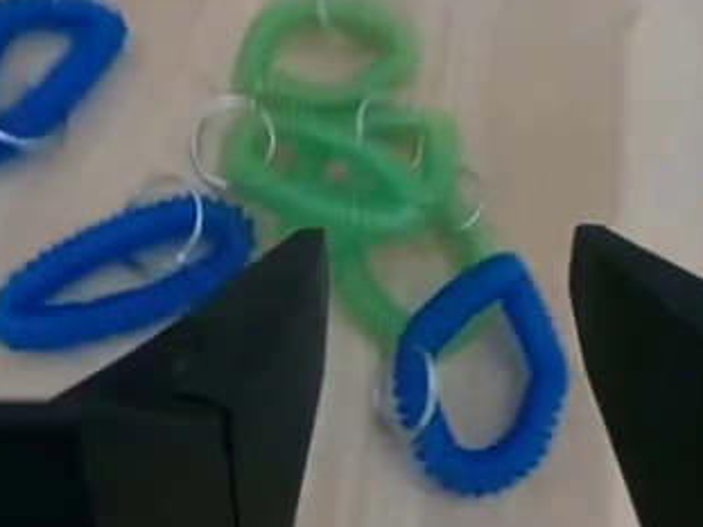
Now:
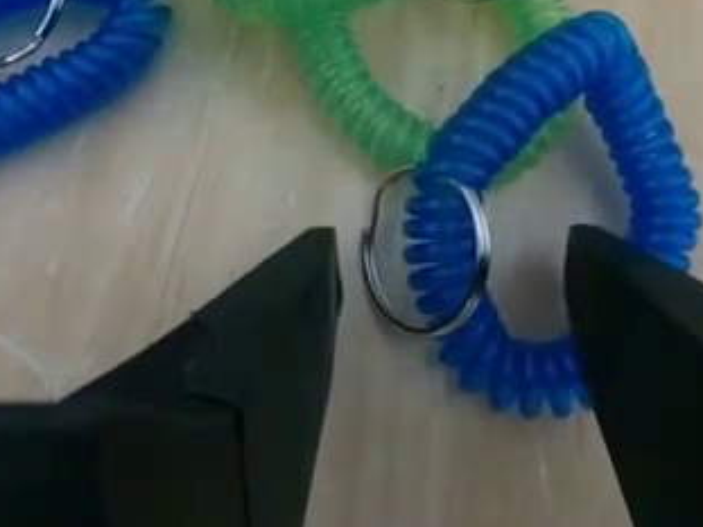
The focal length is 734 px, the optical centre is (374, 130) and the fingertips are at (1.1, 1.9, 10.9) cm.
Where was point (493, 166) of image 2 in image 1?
[443, 339]
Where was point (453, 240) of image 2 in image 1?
[417, 384]
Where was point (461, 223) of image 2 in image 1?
[421, 373]
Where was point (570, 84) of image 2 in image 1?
[490, 293]
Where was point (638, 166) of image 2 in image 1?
[531, 343]
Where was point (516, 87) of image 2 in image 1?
[458, 294]
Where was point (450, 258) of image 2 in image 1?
[417, 395]
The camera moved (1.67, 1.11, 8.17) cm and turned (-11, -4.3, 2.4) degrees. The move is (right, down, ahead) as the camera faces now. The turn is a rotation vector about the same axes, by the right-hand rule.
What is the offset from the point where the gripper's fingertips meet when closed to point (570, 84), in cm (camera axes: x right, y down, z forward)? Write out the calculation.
In image 1: (490, 293)
Lens distortion: small
With the camera's turn undone = (490, 293) rotated by (11, 4.3, -2.4) degrees = (548, 145)
Parallax in y = 145 - 84 = 61 px
Pixels from centre = 145 - 130 = 15 px
Depth = (focal length * move down - pixels from centre * move ahead) / parallax = (734 * 1.11 - 15 * 8.17) / 61 = (814.74 - 122.55) / 61 = 692.19 / 61 = 11.3 cm
Right of the camera = (x - centre x) * depth / focal length = (570 - 374) * 11.3 / 734 = 3.0 cm
Down from the camera = (y - centre y) * depth / focal length = (84 - 130) * 11.3 / 734 = -0.7 cm
Offset = (right, down, depth) - fingertips = (3.0, -0.7, 11.3) - (1.1, 1.9, 10.9) = (1.9, -2.6, 0.4) cm
Between the fingers? no
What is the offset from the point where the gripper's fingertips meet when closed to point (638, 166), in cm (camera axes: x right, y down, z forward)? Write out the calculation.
In image 1: (531, 343)
Lens distortion: small
With the camera's turn undone = (531, 343) rotated by (11, 4.3, -2.4) degrees = (589, 191)
Parallax in x = 589 - 638 = -49 px
Pixels from centre = 589 - 374 = 215 px
Depth = (focal length * move right - pixels from centre * move ahead) / parallax = (734 * 1.67 - 215 * 8.17) / (-49) = (1225.78 - 1756.55) / (-49) = -530.77 / (-49) = 10.8 cm
Right of the camera = (x - centre x) * depth / focal length = (638 - 374) * 10.8 / 734 = 3.9 cm
Down from the camera = (y - centre y) * depth / focal length = (166 - 130) * 10.8 / 734 = 0.5 cm
Offset = (right, down, depth) - fingertips = (3.9, 0.5, 10.8) - (1.1, 1.9, 10.9) = (2.8, -1.4, -0.1) cm
Between the fingers? maybe
